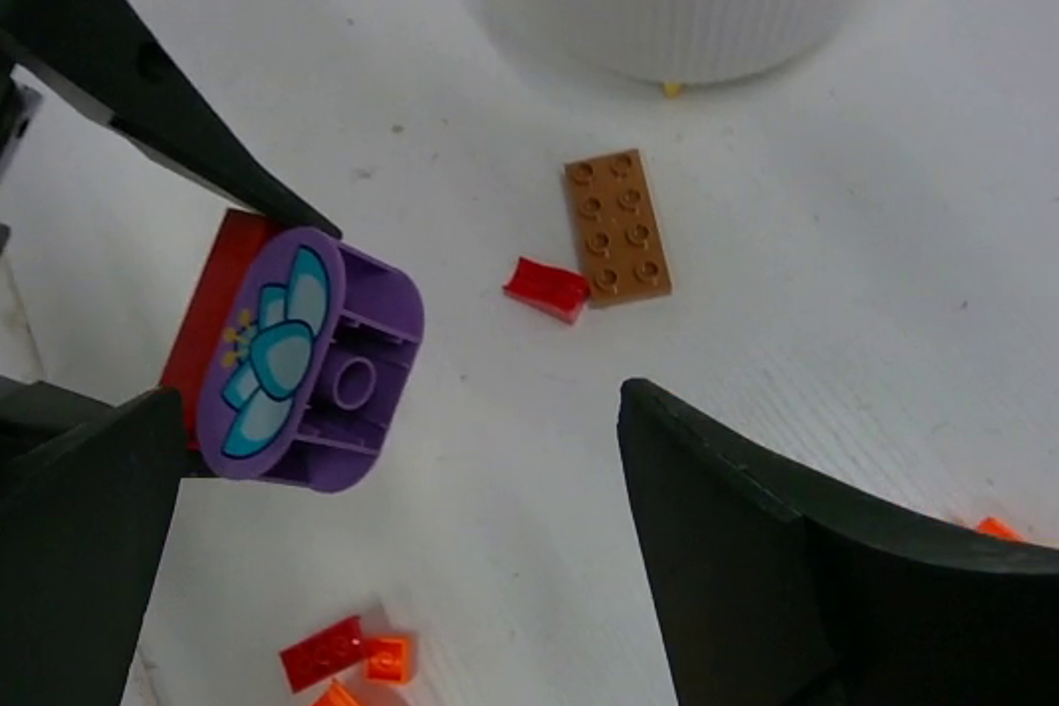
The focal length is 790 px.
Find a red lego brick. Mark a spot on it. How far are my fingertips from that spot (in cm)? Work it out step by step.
Where the fingertips would meet: pixel (400, 402), depth ≈ 14.9 cm
Red lego brick: pixel (330, 651), depth ≈ 28.9 cm
Ahead = object depth - fingertip depth = 28.9 - 14.9 = 14.0 cm
Right of the fingertips ≈ -3.1 cm
Down from the fingertips ≈ 11.1 cm
Distance = √(ahead² + right² + down²) = √(14.0² + (-3.1)² + 11.1²) = 18.1 cm
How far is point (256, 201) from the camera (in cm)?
19.3
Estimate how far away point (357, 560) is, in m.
0.312
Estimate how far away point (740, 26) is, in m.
0.281
